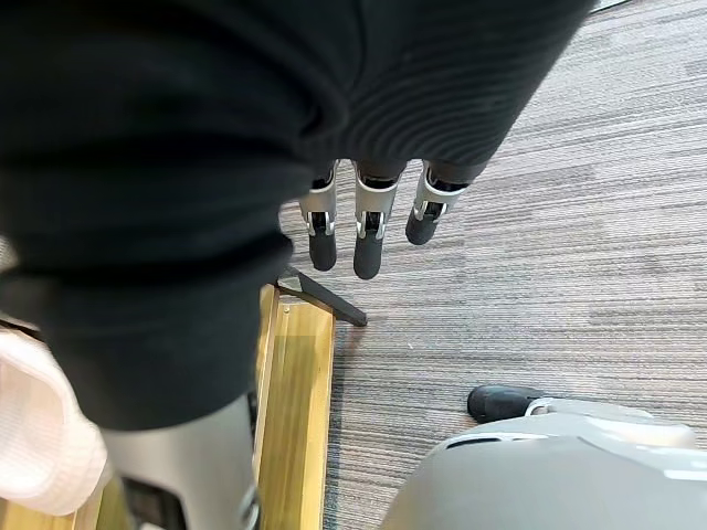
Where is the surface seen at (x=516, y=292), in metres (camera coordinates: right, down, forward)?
(0.270, 0.022, 0.520)

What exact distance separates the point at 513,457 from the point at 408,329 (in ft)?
1.497

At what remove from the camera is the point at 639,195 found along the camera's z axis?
0.488 meters

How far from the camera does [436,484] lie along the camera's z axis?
11.5cm

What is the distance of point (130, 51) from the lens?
0.032 meters

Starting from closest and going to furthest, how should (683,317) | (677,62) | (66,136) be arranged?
(66,136) < (683,317) < (677,62)

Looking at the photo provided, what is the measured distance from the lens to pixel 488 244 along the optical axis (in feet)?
1.820

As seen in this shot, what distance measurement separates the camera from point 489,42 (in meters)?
0.047

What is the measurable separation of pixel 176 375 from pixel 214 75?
4.2cm

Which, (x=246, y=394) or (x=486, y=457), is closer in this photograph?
(x=246, y=394)

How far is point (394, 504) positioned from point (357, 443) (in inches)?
18.76

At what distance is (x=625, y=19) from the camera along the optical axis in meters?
0.562

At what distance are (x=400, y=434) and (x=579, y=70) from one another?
69.5 centimetres

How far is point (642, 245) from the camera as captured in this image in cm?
47.1

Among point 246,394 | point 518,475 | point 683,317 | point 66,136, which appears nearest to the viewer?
point 66,136

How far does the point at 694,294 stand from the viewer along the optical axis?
433mm

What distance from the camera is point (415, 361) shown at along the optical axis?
554 mm

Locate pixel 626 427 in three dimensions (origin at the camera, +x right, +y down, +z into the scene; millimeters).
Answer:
(180, 95, 209)

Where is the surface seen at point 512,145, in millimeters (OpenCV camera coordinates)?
(296, -235, 586)

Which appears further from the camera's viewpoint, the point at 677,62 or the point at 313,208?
the point at 677,62

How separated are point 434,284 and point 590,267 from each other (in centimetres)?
22.6

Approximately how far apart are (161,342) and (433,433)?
54.9cm

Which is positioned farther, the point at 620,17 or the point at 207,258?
the point at 620,17
